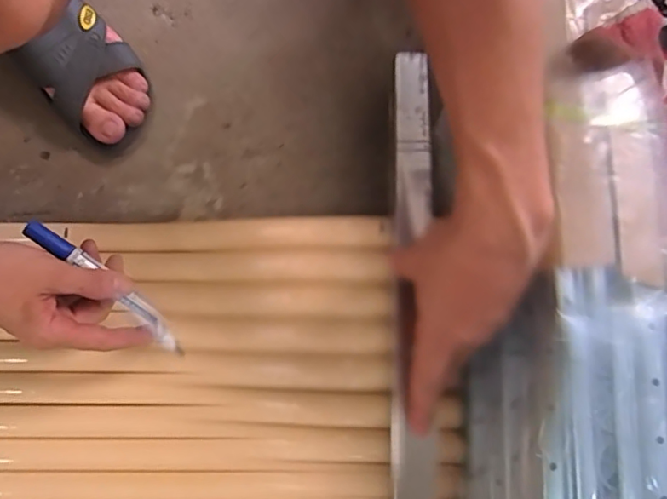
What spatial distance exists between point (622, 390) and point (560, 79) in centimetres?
23.3

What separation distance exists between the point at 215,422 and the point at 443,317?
0.229m

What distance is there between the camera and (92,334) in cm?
37.9

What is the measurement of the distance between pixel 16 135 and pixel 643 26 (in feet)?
1.840

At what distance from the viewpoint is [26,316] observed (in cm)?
35.2

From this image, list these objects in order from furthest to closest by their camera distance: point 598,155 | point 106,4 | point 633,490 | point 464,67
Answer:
1. point 106,4
2. point 598,155
3. point 633,490
4. point 464,67

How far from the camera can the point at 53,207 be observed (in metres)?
0.493

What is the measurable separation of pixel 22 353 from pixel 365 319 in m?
0.313

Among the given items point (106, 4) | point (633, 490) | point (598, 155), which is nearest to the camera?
point (633, 490)

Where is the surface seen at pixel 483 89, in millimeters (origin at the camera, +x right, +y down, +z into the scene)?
(93, -101, 330)

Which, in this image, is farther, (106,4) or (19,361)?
(106,4)

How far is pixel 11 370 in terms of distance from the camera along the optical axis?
1.477ft

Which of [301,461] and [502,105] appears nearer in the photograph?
[502,105]

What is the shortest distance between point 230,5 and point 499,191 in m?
0.364

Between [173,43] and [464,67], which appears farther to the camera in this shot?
[173,43]

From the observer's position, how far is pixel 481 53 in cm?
30.8

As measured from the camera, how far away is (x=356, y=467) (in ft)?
1.526

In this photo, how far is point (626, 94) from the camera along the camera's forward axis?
1.286 ft

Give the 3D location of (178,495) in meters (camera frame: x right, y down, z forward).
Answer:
(-0.137, 0.215, 0.450)

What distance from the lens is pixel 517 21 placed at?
292mm

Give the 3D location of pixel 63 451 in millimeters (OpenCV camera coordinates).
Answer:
(-240, 180, 447)

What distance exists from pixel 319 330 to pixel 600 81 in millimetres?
304

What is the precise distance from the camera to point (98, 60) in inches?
19.06
